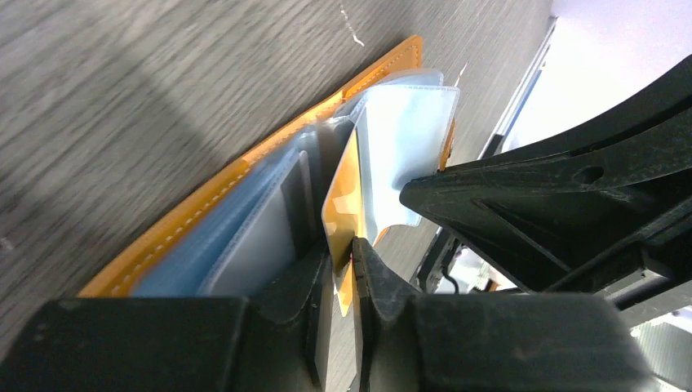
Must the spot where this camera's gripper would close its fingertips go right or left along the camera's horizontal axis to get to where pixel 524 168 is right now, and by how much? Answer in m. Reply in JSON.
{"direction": "right", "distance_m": 0.076}

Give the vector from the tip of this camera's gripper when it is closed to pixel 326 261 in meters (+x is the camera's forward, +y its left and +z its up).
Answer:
(-0.034, 0.003, -0.003)

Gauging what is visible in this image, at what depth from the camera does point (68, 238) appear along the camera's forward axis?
6.9cm

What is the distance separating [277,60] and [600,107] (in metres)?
0.597

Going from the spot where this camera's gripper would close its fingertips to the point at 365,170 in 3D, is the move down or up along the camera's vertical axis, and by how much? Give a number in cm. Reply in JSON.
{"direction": "up", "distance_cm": 3.0}

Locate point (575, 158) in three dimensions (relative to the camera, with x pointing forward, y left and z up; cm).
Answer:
(13.3, -8.7, 1.5)

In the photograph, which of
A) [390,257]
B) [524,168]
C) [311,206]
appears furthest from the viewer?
[390,257]

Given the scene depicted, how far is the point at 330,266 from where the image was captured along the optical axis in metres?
0.122

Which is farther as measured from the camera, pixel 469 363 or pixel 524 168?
pixel 524 168

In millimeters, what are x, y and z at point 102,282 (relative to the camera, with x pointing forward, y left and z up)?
(77, 54, -19)

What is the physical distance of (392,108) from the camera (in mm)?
138

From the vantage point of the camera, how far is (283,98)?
104mm

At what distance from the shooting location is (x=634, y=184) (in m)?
0.120

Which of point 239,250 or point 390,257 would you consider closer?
point 239,250

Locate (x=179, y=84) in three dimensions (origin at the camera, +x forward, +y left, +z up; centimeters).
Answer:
(7.6, 3.6, 2.4)

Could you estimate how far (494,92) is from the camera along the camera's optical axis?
331 millimetres

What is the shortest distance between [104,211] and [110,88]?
25mm

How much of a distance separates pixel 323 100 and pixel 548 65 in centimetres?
54.6

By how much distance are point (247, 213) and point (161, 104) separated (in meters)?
0.034

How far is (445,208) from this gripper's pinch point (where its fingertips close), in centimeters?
5.5

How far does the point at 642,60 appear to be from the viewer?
450 mm

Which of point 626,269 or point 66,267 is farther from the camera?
point 626,269

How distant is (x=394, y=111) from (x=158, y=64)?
89mm

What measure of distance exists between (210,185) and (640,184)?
0.459 ft

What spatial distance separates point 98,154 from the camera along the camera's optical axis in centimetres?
6.8

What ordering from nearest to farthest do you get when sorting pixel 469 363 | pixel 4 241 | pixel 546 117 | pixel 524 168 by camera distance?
pixel 469 363 < pixel 4 241 < pixel 524 168 < pixel 546 117

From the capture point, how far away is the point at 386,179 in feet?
0.553
